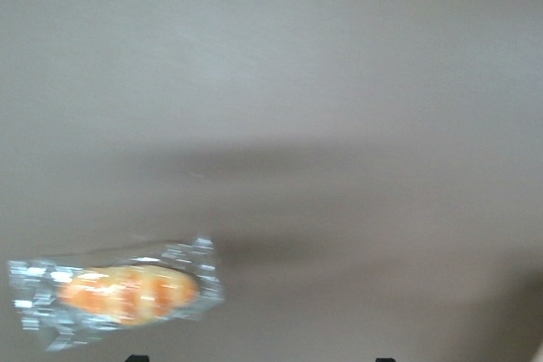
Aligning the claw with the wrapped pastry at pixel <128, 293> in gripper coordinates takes 15.0 cm left and 5.9 cm down.
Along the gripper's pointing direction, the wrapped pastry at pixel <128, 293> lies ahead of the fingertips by 22.1 cm.
